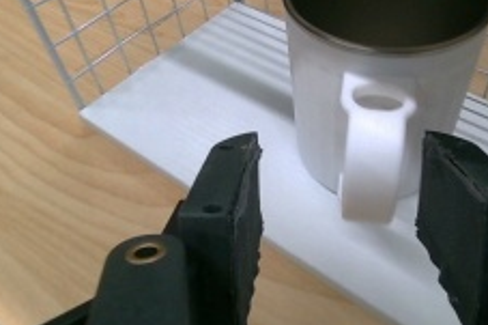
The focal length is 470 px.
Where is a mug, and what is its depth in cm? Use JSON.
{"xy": [390, 1], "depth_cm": 24.2}
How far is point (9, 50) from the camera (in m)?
0.368
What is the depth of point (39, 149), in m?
0.298
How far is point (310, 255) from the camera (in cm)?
22.6
